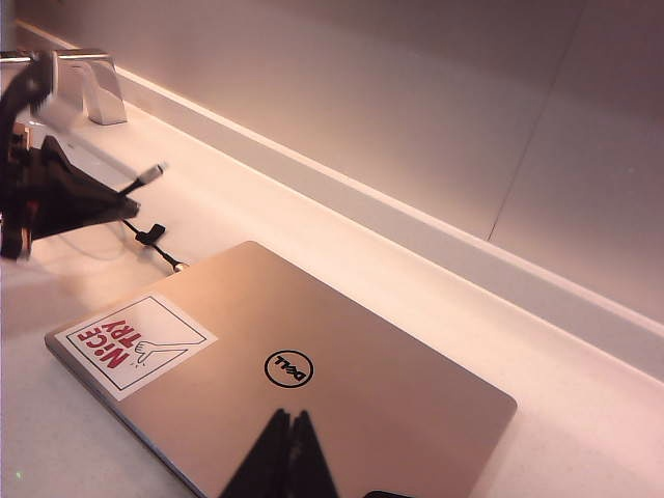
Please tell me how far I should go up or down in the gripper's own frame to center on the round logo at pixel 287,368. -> Shift 203 millimetres down.
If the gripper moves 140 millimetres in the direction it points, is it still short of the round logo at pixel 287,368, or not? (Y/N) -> Y
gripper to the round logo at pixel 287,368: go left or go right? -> Left, that's it.
